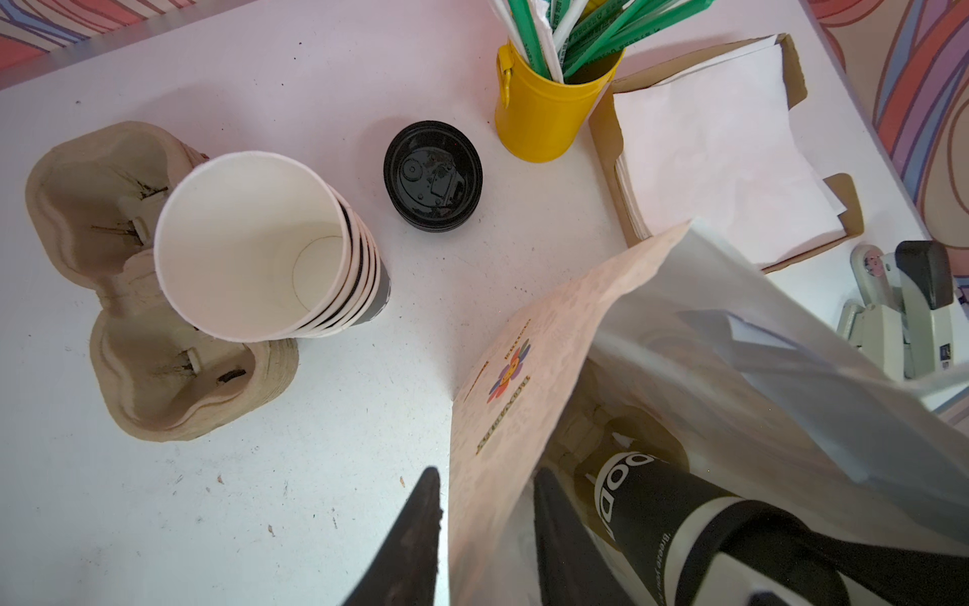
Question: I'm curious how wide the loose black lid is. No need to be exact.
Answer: 9 centimeters

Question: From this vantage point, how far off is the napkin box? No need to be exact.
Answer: 35 centimeters

